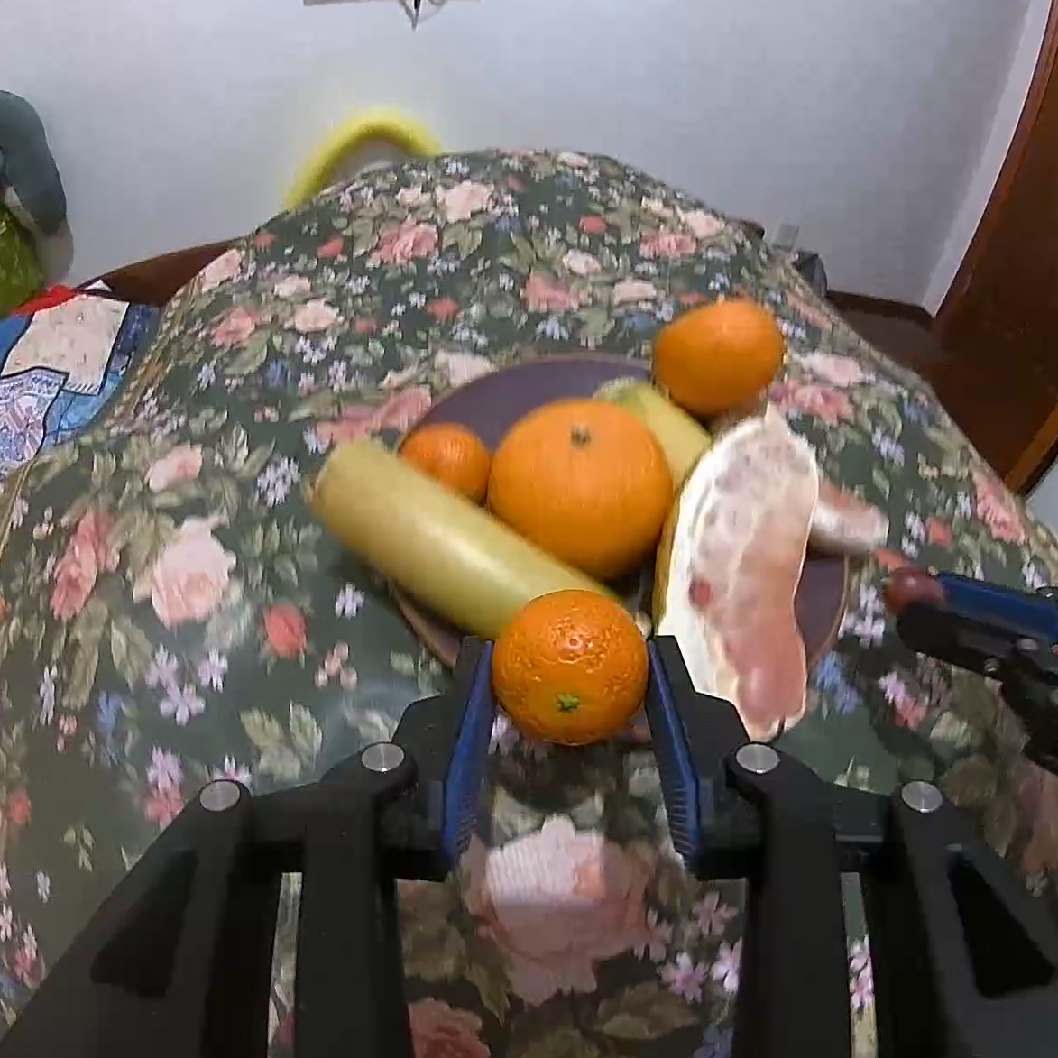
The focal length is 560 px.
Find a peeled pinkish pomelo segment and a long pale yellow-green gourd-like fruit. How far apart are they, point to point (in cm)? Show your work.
Peeled pinkish pomelo segment: at (734, 539), depth ≈ 17.3 cm
Long pale yellow-green gourd-like fruit: at (418, 531), depth ≈ 16.2 cm
Offset across the image ≈ 9.8 cm
Depth offset = 17.3 − 16.2 = 1.1 cm
Distance = √(offset across the image² + depth offset²) = √(9.8² + 1.1²) = 9.9 cm
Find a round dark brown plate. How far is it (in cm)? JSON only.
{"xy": [493, 401], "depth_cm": 25.8}
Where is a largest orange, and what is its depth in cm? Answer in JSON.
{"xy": [579, 483], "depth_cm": 17.6}
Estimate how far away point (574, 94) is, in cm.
109.7
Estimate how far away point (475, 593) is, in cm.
15.9
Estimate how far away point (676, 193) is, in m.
0.57
